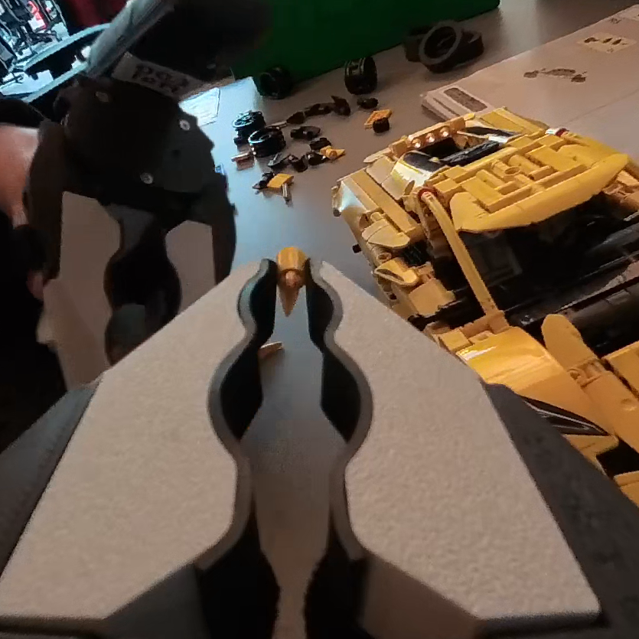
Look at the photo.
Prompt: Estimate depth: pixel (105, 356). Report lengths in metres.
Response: Approx. 0.237 meters

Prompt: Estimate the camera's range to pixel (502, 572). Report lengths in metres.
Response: Approx. 0.068 meters

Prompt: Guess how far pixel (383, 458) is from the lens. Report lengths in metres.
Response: Approx. 0.083 meters

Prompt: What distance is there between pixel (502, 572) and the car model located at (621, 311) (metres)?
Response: Approx. 0.171 meters

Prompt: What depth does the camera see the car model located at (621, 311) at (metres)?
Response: Approx. 0.215 meters

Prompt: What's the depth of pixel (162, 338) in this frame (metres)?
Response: Approx. 0.105 meters

